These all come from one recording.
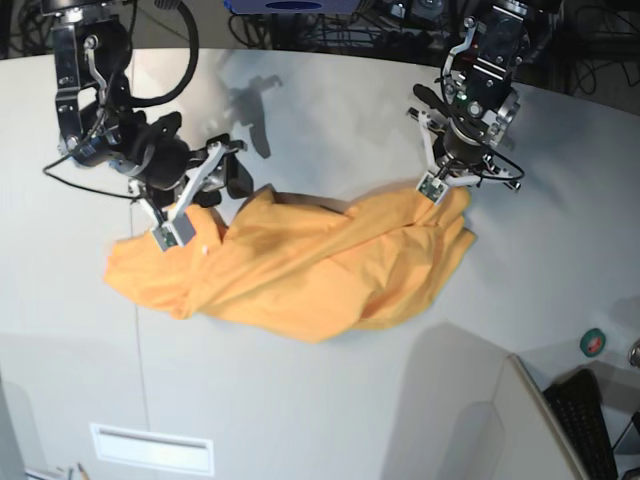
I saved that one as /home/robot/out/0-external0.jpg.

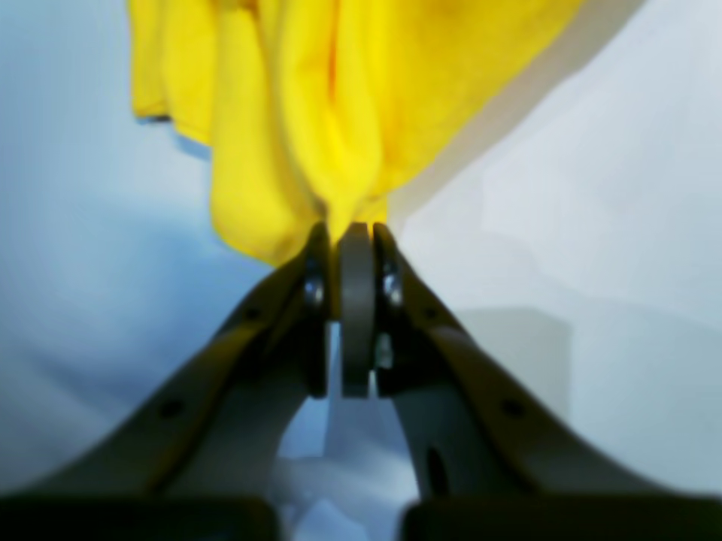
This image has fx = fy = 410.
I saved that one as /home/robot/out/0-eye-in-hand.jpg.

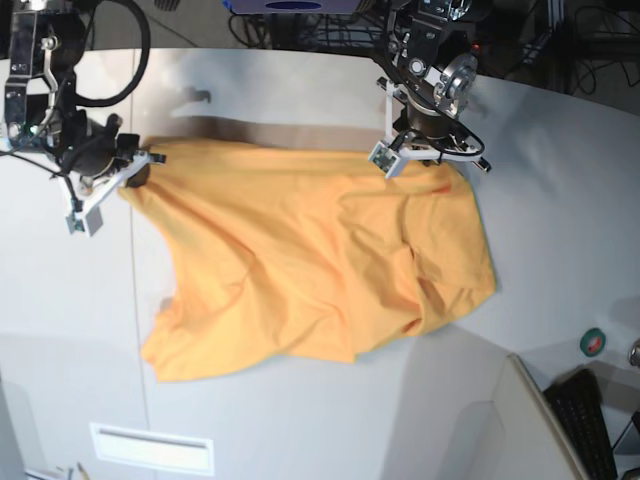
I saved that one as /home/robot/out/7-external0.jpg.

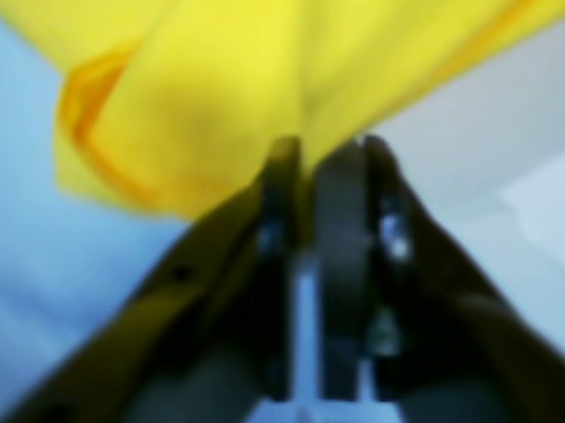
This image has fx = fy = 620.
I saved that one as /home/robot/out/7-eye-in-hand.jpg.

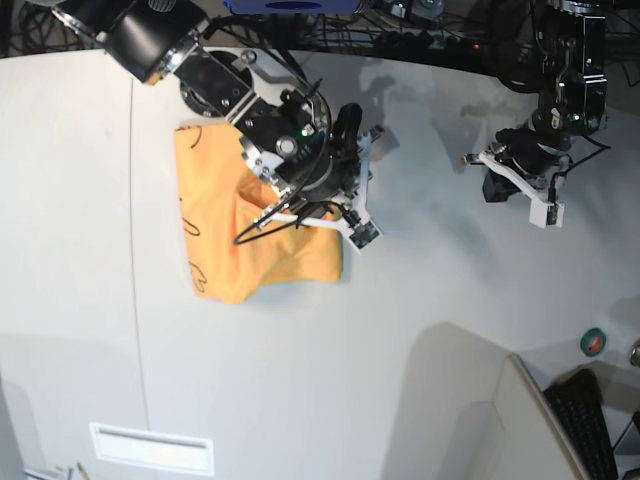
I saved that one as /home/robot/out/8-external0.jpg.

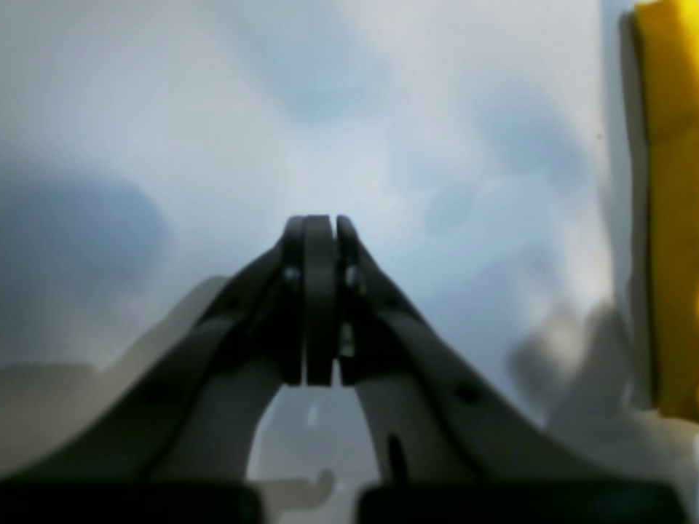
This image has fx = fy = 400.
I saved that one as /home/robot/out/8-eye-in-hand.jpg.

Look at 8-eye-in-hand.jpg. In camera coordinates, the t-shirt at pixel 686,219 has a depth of 22 cm.
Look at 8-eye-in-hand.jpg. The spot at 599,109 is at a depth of 22 cm.
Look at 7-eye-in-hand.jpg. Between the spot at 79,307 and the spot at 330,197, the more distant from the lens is the spot at 79,307.
